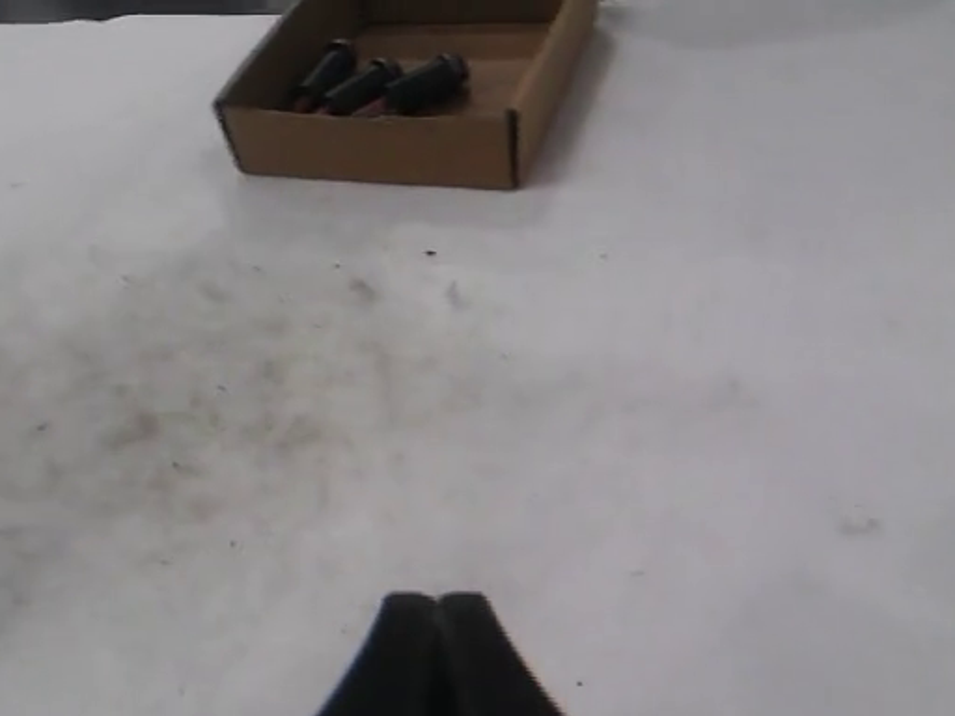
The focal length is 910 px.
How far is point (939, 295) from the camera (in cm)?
33.3
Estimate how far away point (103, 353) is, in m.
0.38
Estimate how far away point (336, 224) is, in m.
0.42
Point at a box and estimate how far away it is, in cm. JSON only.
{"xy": [381, 151], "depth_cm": 42.2}
